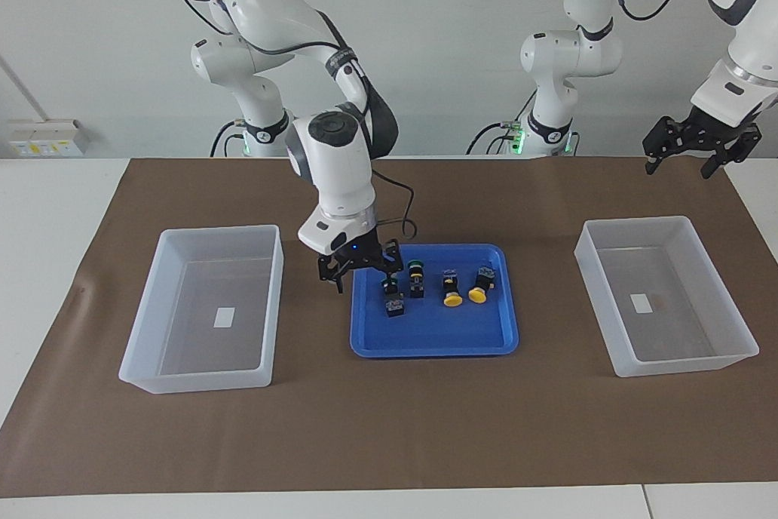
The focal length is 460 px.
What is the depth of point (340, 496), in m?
0.774
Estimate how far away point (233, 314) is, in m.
0.963
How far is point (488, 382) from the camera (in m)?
0.891
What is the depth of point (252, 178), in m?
1.195
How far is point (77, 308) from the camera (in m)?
0.961
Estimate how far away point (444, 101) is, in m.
1.864
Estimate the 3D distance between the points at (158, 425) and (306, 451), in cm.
27.4
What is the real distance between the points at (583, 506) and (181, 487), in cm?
67.2
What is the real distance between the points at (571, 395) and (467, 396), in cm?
19.9
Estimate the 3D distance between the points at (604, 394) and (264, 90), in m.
1.064
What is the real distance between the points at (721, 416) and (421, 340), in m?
0.581
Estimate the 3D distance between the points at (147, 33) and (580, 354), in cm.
168.1
